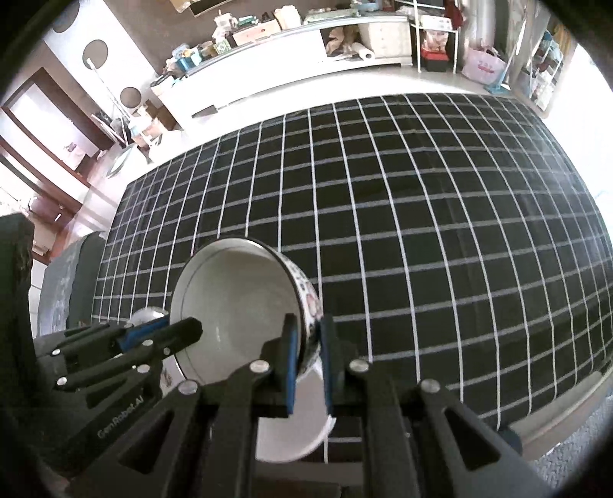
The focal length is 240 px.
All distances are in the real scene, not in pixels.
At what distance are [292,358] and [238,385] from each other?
0.083ft

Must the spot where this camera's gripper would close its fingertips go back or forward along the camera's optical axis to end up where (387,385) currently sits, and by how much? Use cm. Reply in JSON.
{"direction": "back", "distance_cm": 6.3}

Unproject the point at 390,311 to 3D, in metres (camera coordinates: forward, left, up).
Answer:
(0.238, -0.090, -0.057)

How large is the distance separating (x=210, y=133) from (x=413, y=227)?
144.4 cm

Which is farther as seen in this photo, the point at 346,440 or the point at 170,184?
the point at 170,184

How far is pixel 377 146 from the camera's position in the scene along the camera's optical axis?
0.325 meters

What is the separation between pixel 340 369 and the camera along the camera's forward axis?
8.0 cm

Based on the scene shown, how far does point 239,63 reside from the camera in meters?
1.017

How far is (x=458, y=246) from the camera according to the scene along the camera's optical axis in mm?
242

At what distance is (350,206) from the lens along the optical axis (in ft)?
0.979

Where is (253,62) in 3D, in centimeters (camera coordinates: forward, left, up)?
(103.2, 33.6, 121.0)

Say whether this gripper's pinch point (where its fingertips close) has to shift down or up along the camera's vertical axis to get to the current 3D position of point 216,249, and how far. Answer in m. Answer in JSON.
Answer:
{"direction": "up", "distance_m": 0.043}

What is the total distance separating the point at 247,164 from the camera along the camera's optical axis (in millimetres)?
382

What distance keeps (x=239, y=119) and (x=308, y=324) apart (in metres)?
1.475

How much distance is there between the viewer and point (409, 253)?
0.256 metres

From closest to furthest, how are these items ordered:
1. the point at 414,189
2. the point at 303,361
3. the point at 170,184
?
the point at 303,361, the point at 414,189, the point at 170,184

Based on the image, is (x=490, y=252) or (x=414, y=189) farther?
(x=414, y=189)

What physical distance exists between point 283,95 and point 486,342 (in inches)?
61.21

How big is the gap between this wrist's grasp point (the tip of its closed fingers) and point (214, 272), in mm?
79

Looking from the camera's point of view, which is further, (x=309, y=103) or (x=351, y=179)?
(x=309, y=103)

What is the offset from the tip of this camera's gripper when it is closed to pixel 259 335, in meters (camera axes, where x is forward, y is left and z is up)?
(0.028, 0.035, -0.018)

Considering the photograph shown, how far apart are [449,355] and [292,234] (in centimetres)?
24.1

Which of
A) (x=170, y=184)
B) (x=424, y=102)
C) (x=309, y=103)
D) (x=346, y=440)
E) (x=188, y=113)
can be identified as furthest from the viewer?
(x=188, y=113)

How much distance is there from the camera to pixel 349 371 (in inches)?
3.05

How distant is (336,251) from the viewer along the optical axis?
28.0 centimetres

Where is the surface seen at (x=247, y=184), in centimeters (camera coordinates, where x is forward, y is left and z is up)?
(36.0, 9.8, 12.1)
